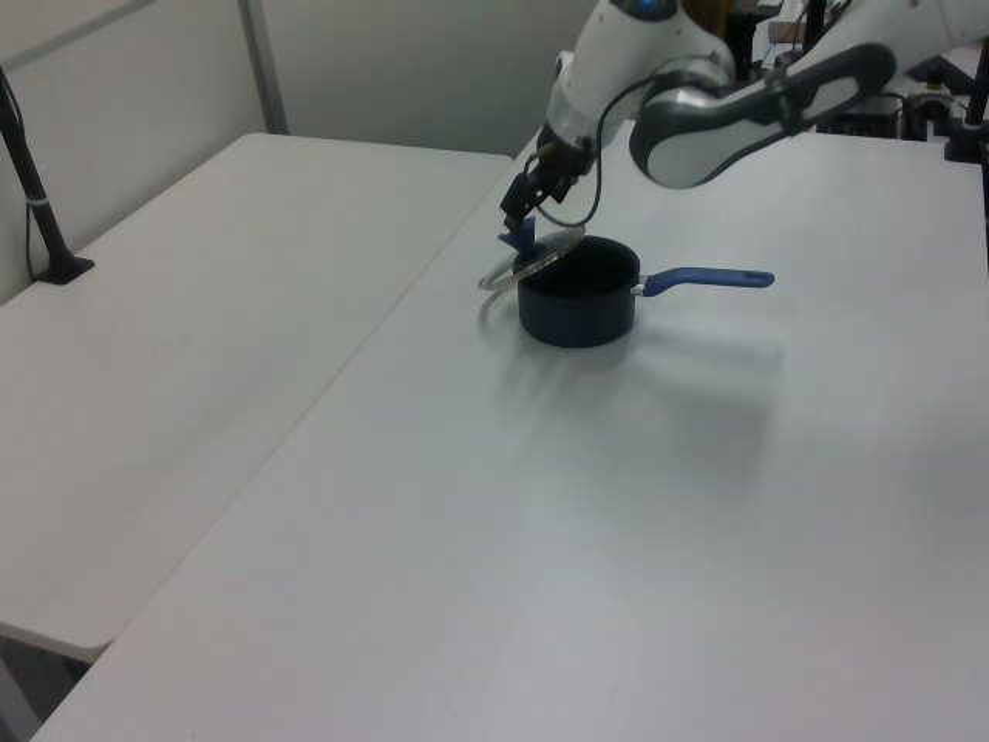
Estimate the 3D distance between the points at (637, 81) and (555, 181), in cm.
19.1
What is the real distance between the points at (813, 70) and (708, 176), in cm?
14.6
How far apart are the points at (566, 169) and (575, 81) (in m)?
0.120
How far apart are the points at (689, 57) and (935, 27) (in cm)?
23.5
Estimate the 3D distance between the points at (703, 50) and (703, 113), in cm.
9.6
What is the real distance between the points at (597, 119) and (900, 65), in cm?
30.9
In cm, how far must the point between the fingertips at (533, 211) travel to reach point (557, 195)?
4.4
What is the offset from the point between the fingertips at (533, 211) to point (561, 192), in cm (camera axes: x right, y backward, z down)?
3.7, -0.9, -2.6
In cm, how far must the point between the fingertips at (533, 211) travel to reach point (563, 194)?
4.7
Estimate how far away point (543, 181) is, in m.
1.139
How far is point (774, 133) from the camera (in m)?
0.929
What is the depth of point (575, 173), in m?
1.126
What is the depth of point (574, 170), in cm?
112.0
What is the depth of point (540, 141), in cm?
112.2
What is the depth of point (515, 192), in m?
1.138
